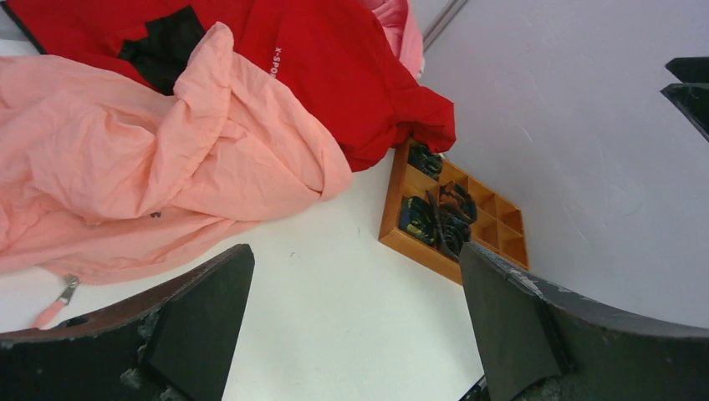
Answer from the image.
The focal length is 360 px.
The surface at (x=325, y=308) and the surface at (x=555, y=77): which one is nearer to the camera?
surface at (x=325, y=308)
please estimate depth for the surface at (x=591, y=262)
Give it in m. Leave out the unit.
0.788
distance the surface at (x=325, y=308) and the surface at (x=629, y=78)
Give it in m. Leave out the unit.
0.701
